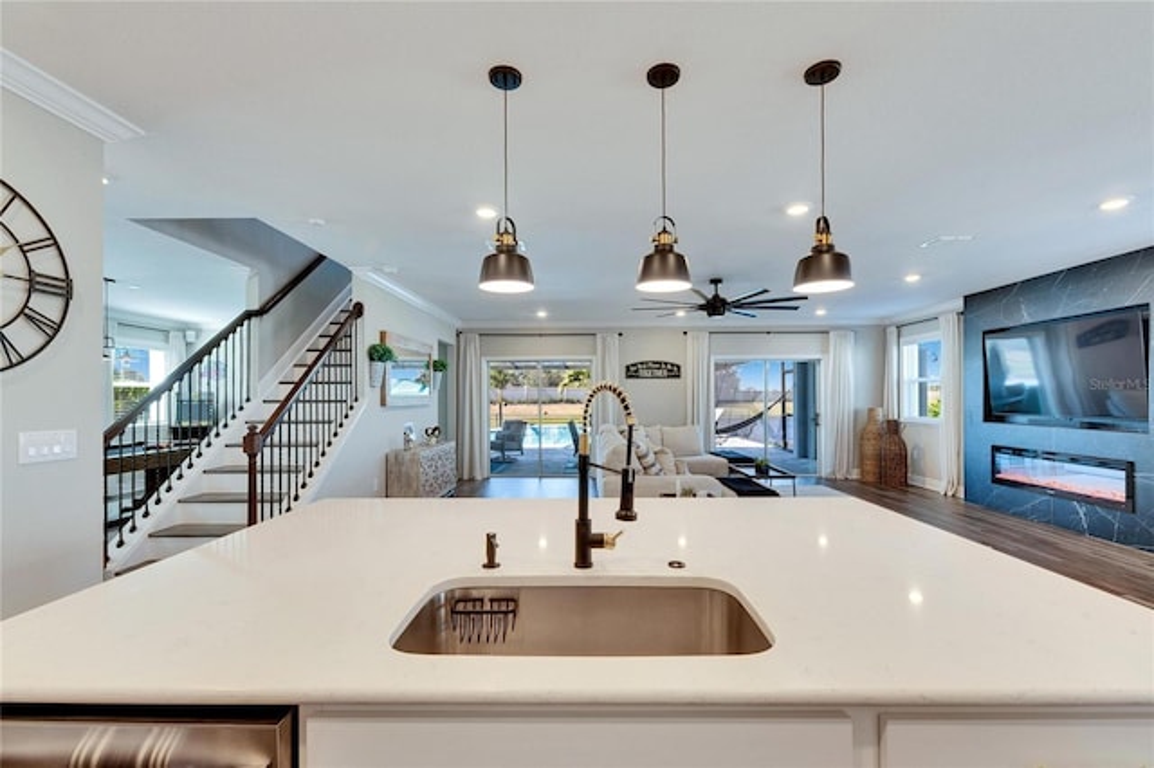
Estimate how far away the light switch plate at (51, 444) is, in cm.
192.3
